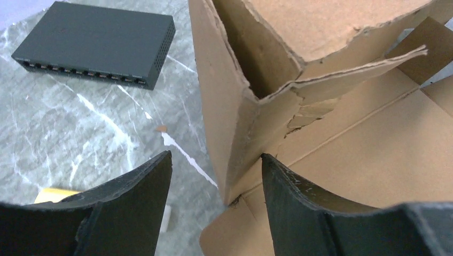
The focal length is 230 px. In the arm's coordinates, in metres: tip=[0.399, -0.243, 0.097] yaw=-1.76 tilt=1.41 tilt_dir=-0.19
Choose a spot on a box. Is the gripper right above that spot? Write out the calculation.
Box: at (390, 142)
Spot straight below the gripper: (218, 183)
Error right in the image ≈ 0.180 m
Error up in the image ≈ 0.050 m
Image right, in the arm's axes = (cos(yaw), sin(yaw)) = (cos(-1.76), sin(-1.76)) = (-0.188, -0.982)
Image up, in the arm's axes = (-sin(yaw), cos(yaw)) = (0.982, -0.188)
Move = error right × image right + error up × image up = 0.180 × (-0.188, -0.982) + 0.050 × (0.982, -0.188) = (0.015, -0.186) m
Goal = tip + move = (0.399, -0.243) + (0.015, -0.186) = (0.414, -0.429) m
Distance to move = √(0.015² + (-0.186)²) = 0.187 m
Lined up (within 0.02 m)? 0.187 ≥ 0.02, so no
